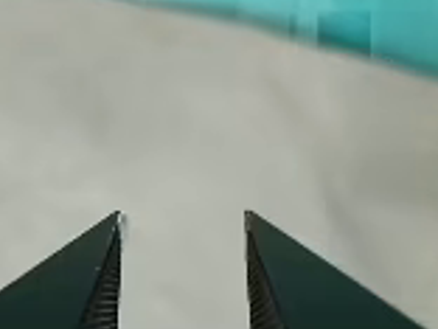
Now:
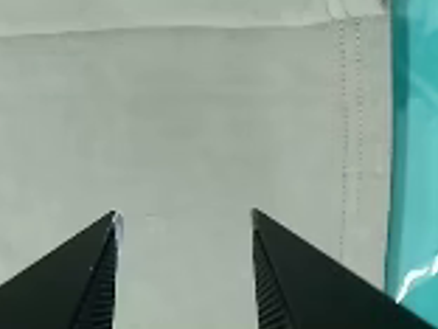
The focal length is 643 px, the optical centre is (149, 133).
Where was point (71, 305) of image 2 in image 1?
on the gripper
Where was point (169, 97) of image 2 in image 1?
out of view
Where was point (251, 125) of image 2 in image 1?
out of view
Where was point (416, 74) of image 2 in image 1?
out of view
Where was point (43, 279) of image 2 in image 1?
on the gripper
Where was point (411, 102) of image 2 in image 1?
out of view
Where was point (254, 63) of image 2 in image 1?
out of view
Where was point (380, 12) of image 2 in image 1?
out of view
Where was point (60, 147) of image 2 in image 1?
out of view
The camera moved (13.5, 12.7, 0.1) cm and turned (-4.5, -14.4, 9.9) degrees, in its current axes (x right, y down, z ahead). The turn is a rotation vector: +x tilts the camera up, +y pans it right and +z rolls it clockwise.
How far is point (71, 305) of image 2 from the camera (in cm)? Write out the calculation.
Match in image 1: it moves with the camera, so can't triangulate
Depth: about 11.7 cm
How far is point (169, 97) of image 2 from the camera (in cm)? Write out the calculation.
Match in image 1: out of view, so can't triangulate
Depth: about 32.2 cm
